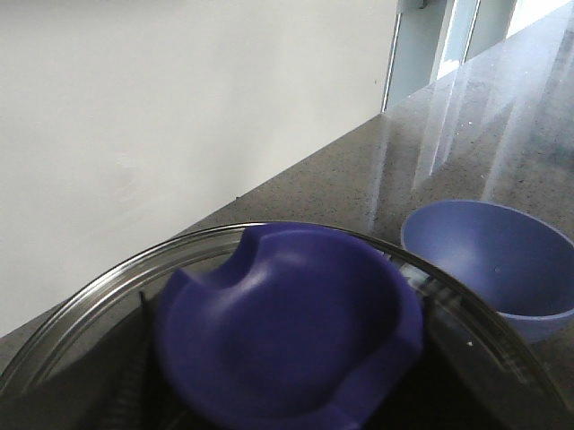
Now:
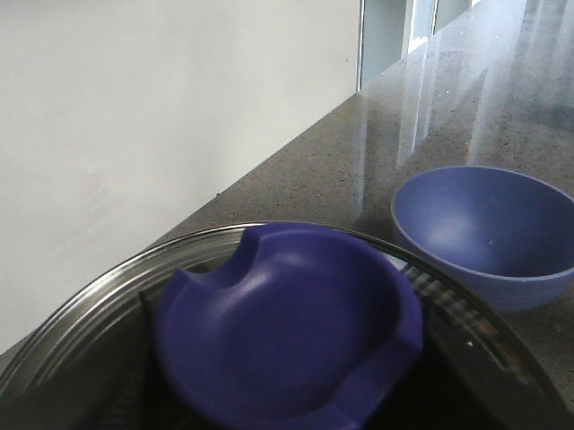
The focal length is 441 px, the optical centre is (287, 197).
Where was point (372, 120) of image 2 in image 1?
[393, 142]
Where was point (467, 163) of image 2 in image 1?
[481, 196]
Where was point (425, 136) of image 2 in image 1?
[443, 164]
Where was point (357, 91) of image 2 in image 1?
[381, 112]
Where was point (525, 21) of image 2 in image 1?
[557, 60]
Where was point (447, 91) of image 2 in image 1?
[470, 122]
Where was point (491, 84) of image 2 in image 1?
[515, 120]
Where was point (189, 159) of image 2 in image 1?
[215, 162]
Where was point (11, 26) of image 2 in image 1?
[74, 28]
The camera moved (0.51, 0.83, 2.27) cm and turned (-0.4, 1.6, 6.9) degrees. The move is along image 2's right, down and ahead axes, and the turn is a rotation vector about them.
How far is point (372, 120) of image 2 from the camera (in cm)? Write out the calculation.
In image 1: (393, 142)
Lens distortion: small
With the camera's turn undone = (393, 142) rotated by (0.4, -1.6, -6.9) degrees = (373, 128)
Disparity in y = 128 - 120 = 8 px, too small to triangulate
Estimated depth ≈ 66.9 cm
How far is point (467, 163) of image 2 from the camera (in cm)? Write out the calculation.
In image 1: (481, 196)
Lens distortion: small
With the camera's turn undone = (481, 196) rotated by (0.4, -1.6, -6.9) degrees = (465, 171)
Disparity in y = 171 - 163 = 8 px, too small to triangulate
Estimated depth ≈ 55.8 cm
